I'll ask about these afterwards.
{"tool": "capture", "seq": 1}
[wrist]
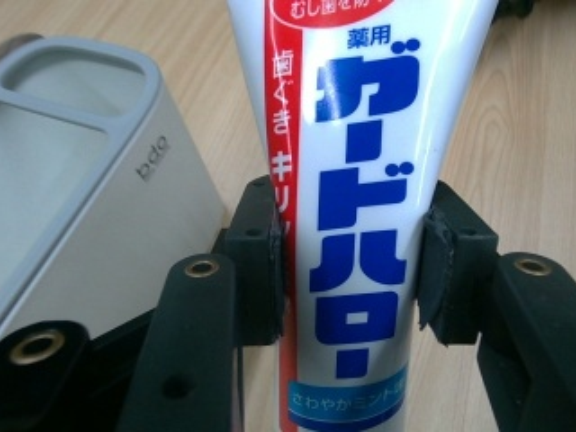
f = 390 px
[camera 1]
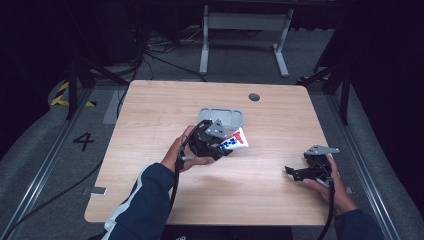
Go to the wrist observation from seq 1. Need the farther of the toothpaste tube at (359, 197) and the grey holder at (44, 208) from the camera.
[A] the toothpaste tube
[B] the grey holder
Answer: [B]
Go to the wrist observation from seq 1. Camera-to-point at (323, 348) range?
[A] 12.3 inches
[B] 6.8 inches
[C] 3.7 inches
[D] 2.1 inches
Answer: [C]
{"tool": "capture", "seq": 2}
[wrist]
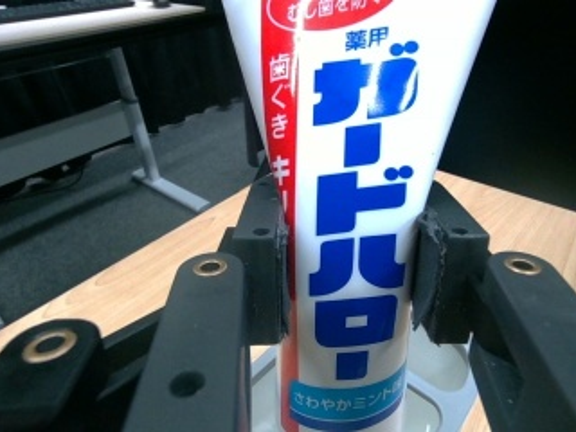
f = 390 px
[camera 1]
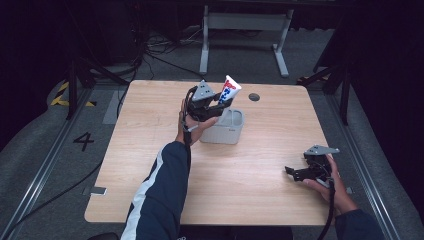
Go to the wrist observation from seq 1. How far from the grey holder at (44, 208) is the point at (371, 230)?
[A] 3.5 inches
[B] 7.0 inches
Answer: [B]
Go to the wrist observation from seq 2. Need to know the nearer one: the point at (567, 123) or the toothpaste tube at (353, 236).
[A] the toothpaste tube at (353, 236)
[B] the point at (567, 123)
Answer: [A]
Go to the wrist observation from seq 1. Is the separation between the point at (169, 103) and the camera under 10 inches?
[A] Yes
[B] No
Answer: [A]
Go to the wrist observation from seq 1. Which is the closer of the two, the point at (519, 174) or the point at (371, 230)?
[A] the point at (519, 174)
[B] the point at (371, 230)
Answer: [B]
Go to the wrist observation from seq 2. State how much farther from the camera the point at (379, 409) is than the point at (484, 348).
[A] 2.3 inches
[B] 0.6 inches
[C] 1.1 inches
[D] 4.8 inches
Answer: [C]
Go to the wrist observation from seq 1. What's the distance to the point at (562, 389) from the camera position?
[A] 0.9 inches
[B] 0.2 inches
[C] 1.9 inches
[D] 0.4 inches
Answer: [C]
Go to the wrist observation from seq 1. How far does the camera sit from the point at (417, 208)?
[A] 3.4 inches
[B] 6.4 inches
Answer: [A]
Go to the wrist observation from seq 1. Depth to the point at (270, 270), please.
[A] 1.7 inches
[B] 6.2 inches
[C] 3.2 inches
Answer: [C]
